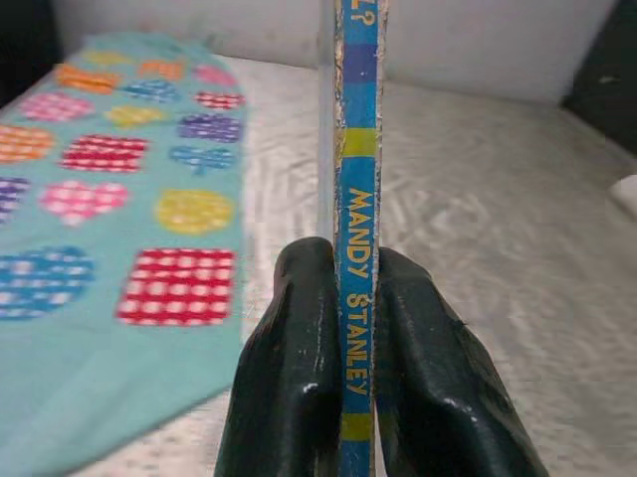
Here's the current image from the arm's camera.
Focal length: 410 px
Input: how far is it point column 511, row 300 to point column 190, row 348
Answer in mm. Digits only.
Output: 482
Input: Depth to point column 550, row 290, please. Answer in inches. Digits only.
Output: 26.8
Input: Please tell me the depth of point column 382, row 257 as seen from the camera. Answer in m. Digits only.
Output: 0.082
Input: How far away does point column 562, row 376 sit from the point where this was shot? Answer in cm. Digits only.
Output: 54.1
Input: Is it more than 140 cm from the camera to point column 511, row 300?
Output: no
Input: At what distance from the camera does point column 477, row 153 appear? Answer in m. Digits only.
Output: 1.085
